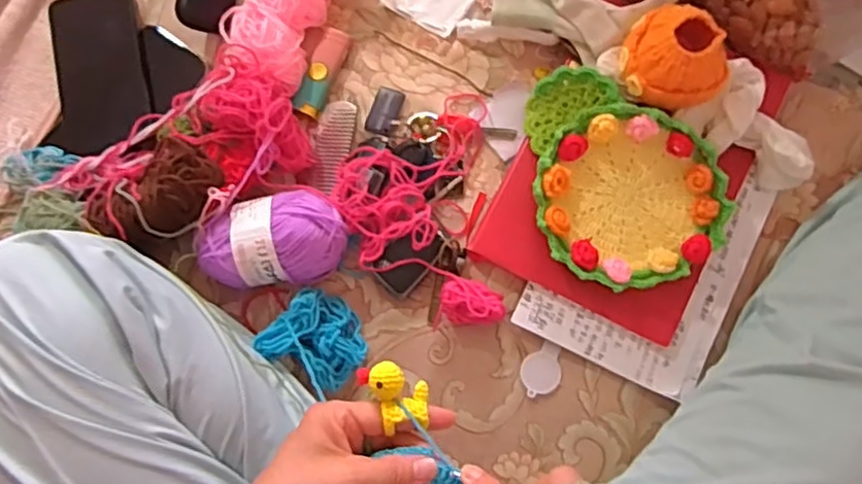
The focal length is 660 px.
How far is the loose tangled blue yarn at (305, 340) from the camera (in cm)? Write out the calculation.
Edges: (283, 310), (352, 377)
Actual span: about 7.5 cm
Apparent span = sqrt((352 - 283)^2 + (377 - 310)^2) = 96 px
Depth = focal length * actual span / apparent span = 660 * 7.5 / 96 = 51.6 cm
